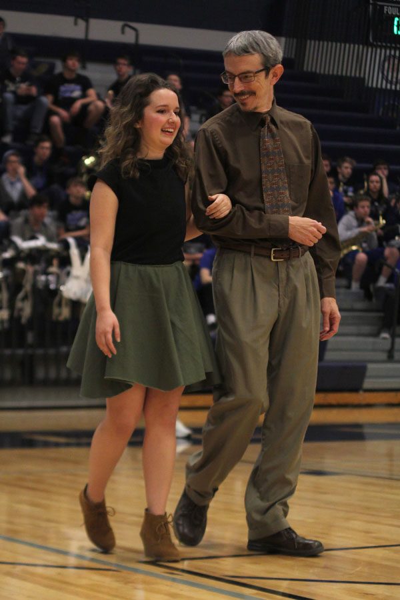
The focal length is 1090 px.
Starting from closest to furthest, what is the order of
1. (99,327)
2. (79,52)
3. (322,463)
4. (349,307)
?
(99,327), (322,463), (349,307), (79,52)

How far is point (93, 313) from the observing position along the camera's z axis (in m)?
3.32

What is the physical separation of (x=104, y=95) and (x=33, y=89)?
1.45 meters

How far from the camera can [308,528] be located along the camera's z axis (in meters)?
3.88

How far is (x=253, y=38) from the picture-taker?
3.41 metres

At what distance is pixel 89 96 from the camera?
441 inches

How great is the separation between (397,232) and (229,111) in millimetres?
7364

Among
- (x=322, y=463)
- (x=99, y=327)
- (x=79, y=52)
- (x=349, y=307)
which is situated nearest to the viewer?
(x=99, y=327)

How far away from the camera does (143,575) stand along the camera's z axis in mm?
3088

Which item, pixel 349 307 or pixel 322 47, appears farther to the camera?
pixel 322 47

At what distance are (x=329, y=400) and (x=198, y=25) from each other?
662 cm

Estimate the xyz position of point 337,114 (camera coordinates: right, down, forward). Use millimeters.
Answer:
(1721, -2332, 13750)

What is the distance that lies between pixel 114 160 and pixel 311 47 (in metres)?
11.7

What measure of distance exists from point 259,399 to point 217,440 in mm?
195

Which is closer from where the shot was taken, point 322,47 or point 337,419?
point 337,419

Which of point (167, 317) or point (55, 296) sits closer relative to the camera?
point (167, 317)

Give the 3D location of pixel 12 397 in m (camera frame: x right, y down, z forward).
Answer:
(-1.45, 0.75, 8.45)

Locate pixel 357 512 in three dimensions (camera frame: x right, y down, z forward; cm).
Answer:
(60, 82, 421)

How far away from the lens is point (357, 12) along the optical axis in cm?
1423

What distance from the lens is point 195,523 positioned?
3549 mm

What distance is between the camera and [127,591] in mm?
2889

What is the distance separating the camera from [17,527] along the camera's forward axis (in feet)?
12.6

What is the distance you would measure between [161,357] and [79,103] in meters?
8.17
